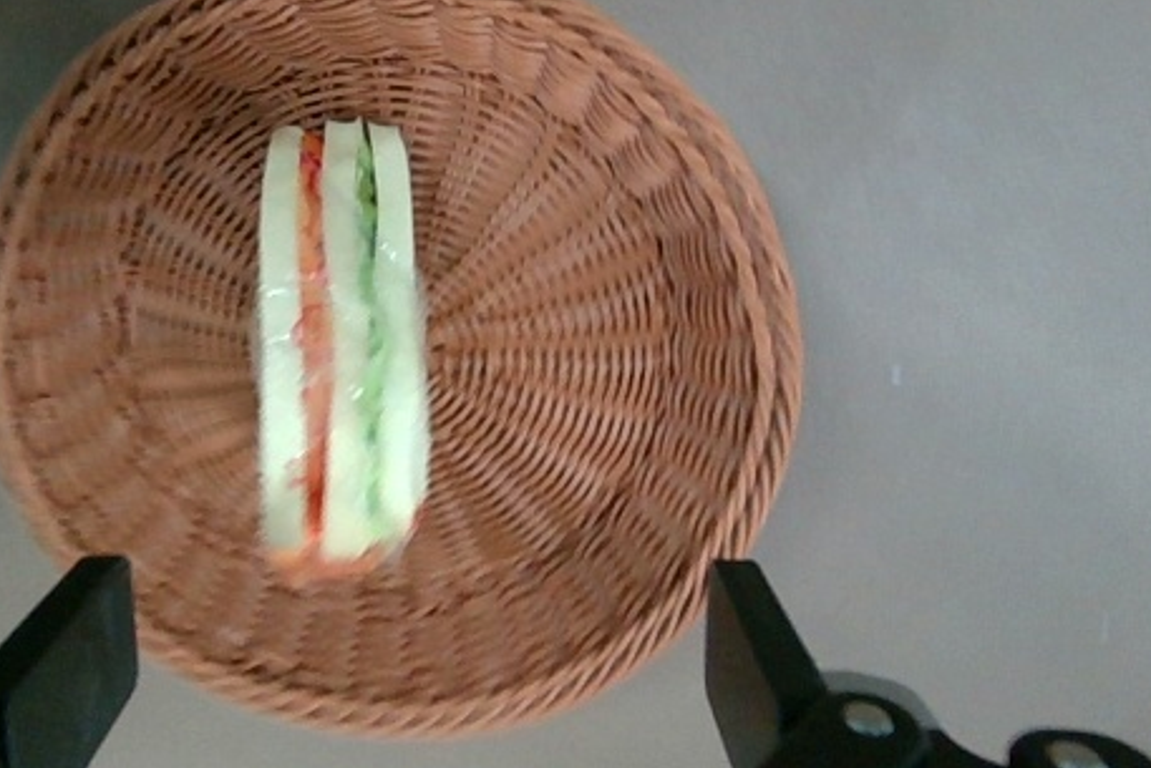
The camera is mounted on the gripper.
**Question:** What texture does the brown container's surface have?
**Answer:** A woven wicker texture

**Question:** How wide do my fingers need to spread to hold the sandwich at <338, 346>?
**Answer:** 0.051 m

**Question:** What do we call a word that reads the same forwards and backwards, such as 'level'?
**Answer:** A word that reads the same in both directions is called a palindrome.

**Question:** Looking at this photo, what's the depth of the sandwich at <338, 346>?
**Answer:** Around 0.301 m.

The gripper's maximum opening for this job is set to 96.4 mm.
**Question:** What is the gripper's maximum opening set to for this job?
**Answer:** The gripper's maximum opening is set to 96.4 mm.

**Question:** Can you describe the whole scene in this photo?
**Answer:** A wedge-shaped sandwich with pale bread and red and green fillings lies in a round brown wicker basket. The basket rests on a plain grey surface. Two dark gripper fingers reach in from the bottom corners of the view.

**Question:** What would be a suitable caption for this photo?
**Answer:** A gripper hovers over a lone sandwich in a round wicker basket.

